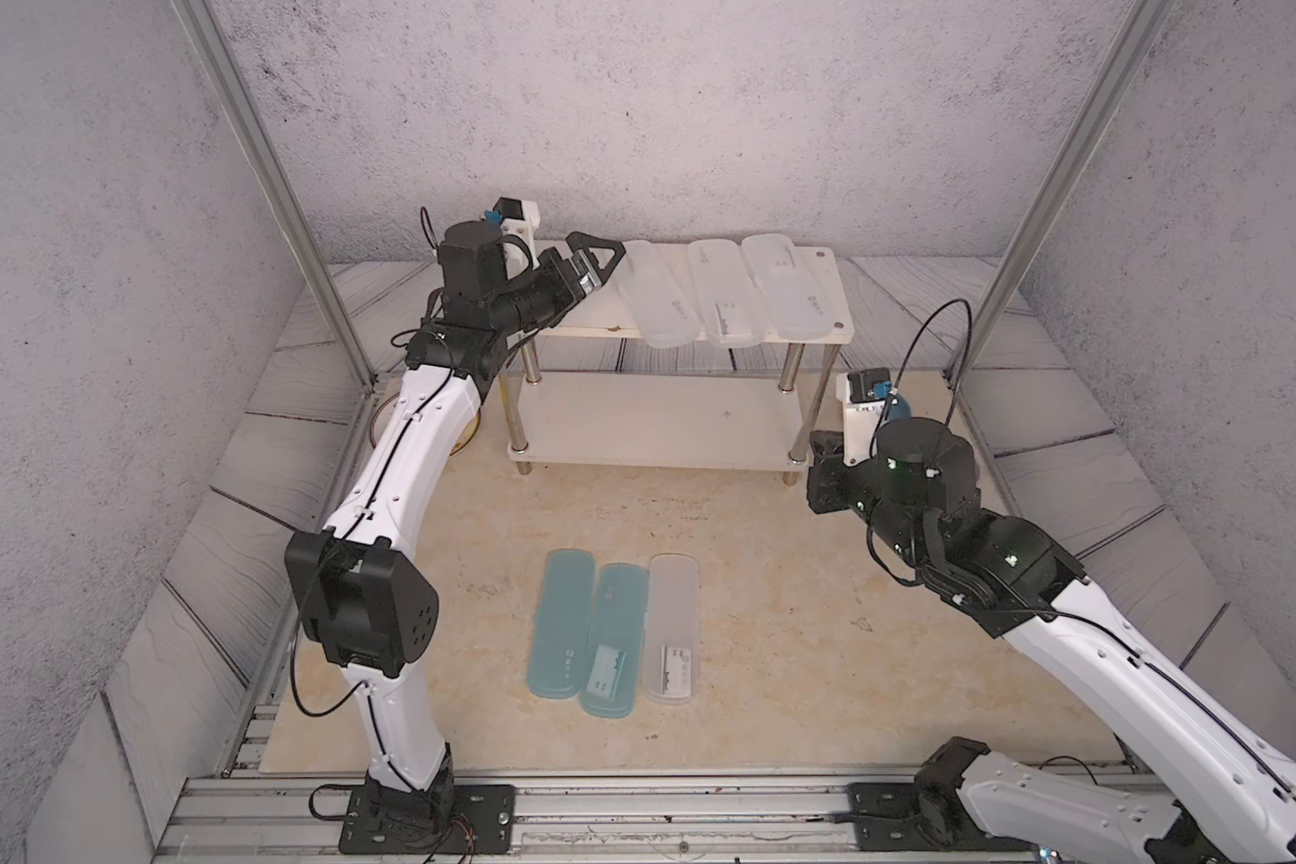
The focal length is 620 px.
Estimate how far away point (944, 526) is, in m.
0.49
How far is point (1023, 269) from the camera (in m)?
1.06
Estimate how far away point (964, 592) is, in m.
0.47
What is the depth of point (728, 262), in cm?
87.6
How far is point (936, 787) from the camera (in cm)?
66.3
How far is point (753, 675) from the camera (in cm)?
86.7
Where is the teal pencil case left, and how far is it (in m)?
(565, 604), 0.931 m
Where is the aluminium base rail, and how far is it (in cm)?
(694, 822), 75.7 cm
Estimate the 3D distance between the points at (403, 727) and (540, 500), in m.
0.50
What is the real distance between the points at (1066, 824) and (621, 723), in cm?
48.3
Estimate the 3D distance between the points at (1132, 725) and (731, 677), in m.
0.50
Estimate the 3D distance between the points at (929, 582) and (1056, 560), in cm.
9.0
